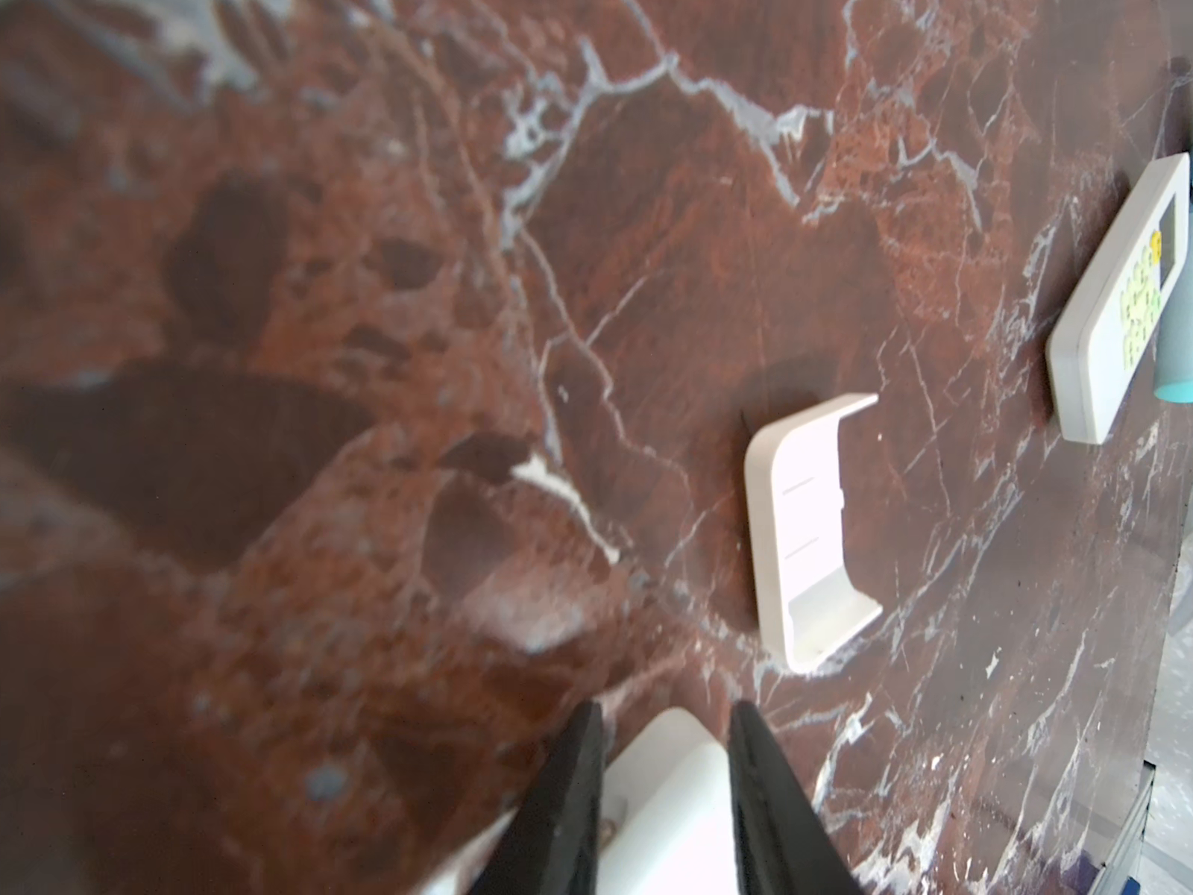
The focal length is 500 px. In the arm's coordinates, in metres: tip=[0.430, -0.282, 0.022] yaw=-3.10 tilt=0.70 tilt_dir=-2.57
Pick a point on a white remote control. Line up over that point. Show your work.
White remote control: pixel (1103, 330)
Going straight down, the gripper lands at: (630, 705)
Gap right in the image: about 0.203 m
Gap up in the image: about 0.079 m
Image right, in the arm's axes = (cos(yaw), sin(yaw)) = (cos(-3.10), sin(-3.10)) = (-0.999, -0.042)
Image up, in the arm's axes = (-sin(yaw), cos(yaw)) = (0.042, -0.999)
Move = gap right * image right + gap up * image up = 0.203 * (-0.999, -0.042) + 0.079 * (0.042, -0.999) = (-0.199, -0.087) m
Goal = tip + move = (0.430, -0.282) + (-0.199, -0.087) = (0.231, -0.369) m
Distance to move = sqrt((-0.199)^2 + (-0.087)^2) = 0.217 m
Lined up before moving (within 0.02 m)? 0.217 >= 0.02, so no
